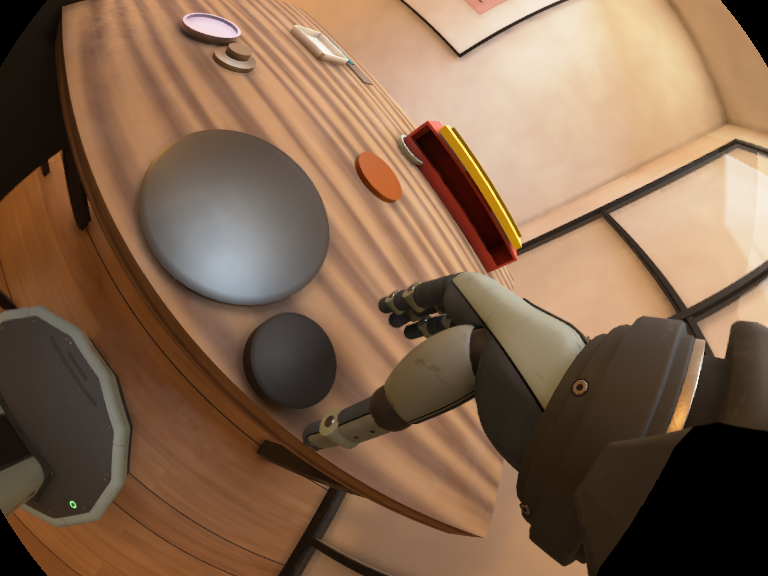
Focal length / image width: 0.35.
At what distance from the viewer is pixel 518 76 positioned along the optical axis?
116.1 cm

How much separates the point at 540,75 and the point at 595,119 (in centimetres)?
45.5

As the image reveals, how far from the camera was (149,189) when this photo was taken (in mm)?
126

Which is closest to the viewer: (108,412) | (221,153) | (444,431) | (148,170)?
(148,170)

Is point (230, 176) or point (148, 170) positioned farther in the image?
point (230, 176)

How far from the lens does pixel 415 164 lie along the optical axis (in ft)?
1.713

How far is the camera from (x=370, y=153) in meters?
0.375

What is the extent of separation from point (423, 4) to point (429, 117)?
0.874 m

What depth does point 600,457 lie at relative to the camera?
2.5cm

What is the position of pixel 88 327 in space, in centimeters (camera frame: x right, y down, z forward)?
(-90.6, 12.1, 44.7)

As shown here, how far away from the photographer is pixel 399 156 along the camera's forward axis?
478 mm

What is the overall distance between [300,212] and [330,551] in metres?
0.998

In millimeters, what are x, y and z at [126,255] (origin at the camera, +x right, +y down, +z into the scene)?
(-184, -23, 126)

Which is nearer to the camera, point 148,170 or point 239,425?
point 148,170

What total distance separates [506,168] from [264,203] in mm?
1804

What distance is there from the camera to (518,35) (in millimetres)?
980

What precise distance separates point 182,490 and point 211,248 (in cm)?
89.1

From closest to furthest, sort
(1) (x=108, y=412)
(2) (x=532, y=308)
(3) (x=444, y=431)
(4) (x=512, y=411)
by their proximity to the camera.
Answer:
(4) (x=512, y=411)
(2) (x=532, y=308)
(3) (x=444, y=431)
(1) (x=108, y=412)

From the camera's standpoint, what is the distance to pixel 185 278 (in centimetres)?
13.7

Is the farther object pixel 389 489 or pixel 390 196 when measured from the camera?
pixel 390 196

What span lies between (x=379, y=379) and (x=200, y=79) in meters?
0.388

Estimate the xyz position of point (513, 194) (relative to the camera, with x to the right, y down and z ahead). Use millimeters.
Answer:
(905, -653, 1638)

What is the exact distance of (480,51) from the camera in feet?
3.772
